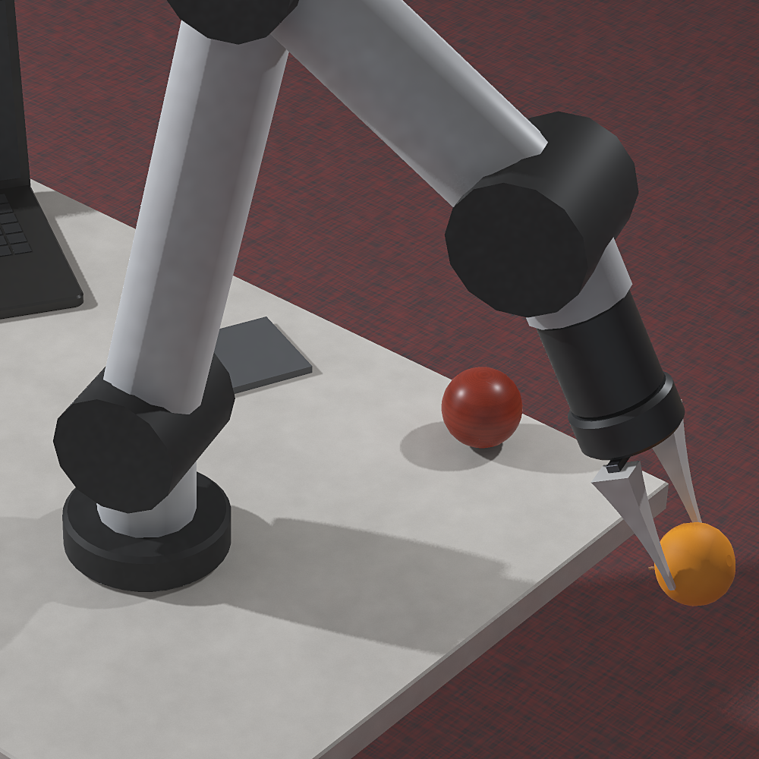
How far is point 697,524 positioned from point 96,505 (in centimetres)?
49.6

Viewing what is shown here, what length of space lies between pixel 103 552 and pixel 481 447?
0.36 meters

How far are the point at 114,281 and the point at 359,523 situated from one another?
16.87 inches

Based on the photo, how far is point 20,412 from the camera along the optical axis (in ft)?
7.53

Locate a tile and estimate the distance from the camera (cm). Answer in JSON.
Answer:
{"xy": [258, 355], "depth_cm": 236.8}

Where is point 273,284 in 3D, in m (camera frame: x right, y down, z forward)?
(-0.161, -0.145, 4.051)

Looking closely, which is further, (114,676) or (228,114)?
(114,676)

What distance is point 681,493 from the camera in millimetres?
1957

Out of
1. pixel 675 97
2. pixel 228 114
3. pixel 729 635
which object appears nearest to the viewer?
pixel 228 114

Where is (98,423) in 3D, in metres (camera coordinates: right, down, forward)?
(-0.214, 0.034, 2.027)

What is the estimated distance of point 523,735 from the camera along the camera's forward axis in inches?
126.74

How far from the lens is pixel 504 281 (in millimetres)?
1816

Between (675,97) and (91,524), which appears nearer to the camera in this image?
(91,524)

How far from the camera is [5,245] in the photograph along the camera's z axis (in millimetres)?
2500

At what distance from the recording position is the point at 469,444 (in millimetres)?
2254

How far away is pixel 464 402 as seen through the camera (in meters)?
2.23

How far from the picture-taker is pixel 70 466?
6.763ft

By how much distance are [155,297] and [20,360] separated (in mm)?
429
